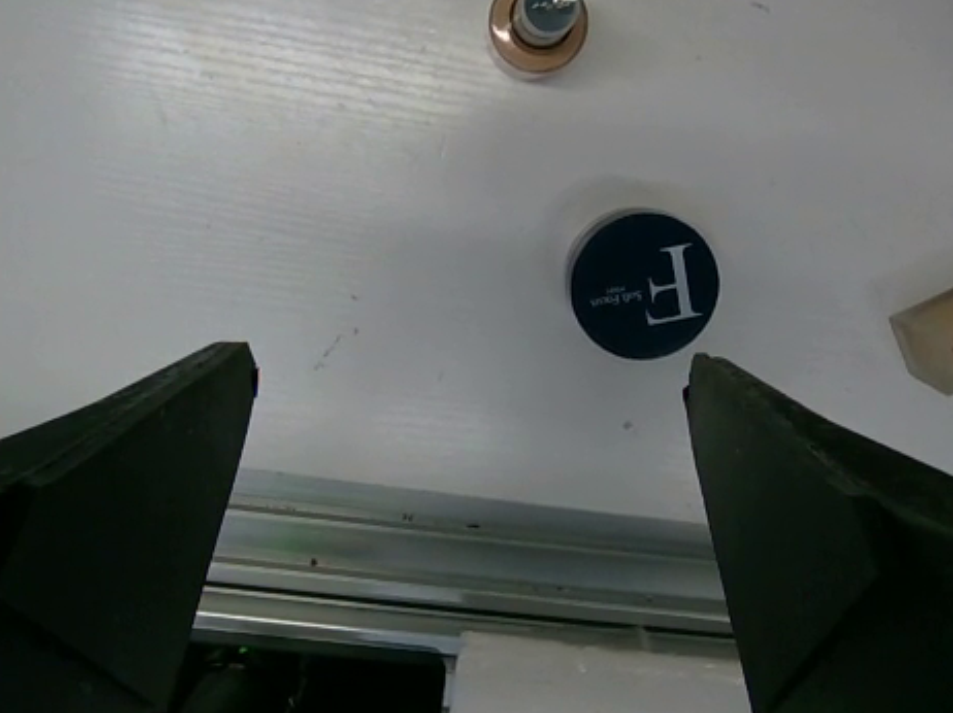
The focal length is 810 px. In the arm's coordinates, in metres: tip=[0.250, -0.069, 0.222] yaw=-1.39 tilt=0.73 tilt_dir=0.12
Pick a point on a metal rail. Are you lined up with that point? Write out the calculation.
Metal rail: pixel (456, 528)
Going straight down, the gripper lands at: (461, 243)
Error right in the picture ≈ -0.003 m
Error up in the picture ≈ -0.139 m
Picture right, in the arm's axes = (cos(yaw), sin(yaw)) = (cos(-1.39), sin(-1.39)) = (0.180, -0.984)
Picture up, in the arm's axes = (-sin(yaw), cos(yaw)) = (0.984, 0.180)
Move = error right × picture right + error up × picture up = -0.003 × (0.180, -0.984) + (-0.139) × (0.984, 0.180) = (-0.137, -0.022) m
Goal = tip + move = (0.250, -0.069) + (-0.137, -0.022) = (0.113, -0.091) m
Distance to move = √((-0.137)² + (-0.022)²) = 0.139 m
Lined up (within 0.02 m)? 0.139 ≥ 0.02, so no
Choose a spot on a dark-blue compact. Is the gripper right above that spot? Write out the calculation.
Dark-blue compact: pixel (642, 283)
Going straight down, the gripper lands at: (461, 243)
Error right in the picture ≈ 0.075 m
Error up in the picture ≈ -0.014 m
Picture right, in the arm's axes = (cos(yaw), sin(yaw)) = (cos(-1.39), sin(-1.39)) = (0.180, -0.984)
Picture up, in the arm's axes = (-sin(yaw), cos(yaw)) = (0.984, 0.180)
Move = error right × picture right + error up × picture up = 0.075 × (0.180, -0.984) + (-0.014) × (0.984, 0.180) = (0.000, -0.076) m
Goal = tip + move = (0.250, -0.069) + (0.000, -0.076) = (0.250, -0.145) m
Distance to move = √(0.000² + (-0.076)²) = 0.076 m
Lined up (within 0.02 m)? 0.076 ≥ 0.02, so no
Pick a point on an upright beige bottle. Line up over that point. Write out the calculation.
Upright beige bottle: pixel (539, 21)
Going straight down, the gripper lands at: (461, 243)
Error right in the picture ≈ 0.025 m
Error up in the picture ≈ 0.081 m
Picture right, in the arm's axes = (cos(yaw), sin(yaw)) = (cos(-1.39), sin(-1.39)) = (0.180, -0.984)
Picture up, in the arm's axes = (-sin(yaw), cos(yaw)) = (0.984, 0.180)
Move = error right × picture right + error up × picture up = 0.025 × (0.180, -0.984) + 0.081 × (0.984, 0.180) = (0.084, -0.010) m
Goal = tip + move = (0.250, -0.069) + (0.084, -0.010) = (0.334, -0.079) m
Distance to move = √(0.084² + (-0.010)²) = 0.085 m
Lined up already (within 0.02 m)? 0.085 ≥ 0.02, so no
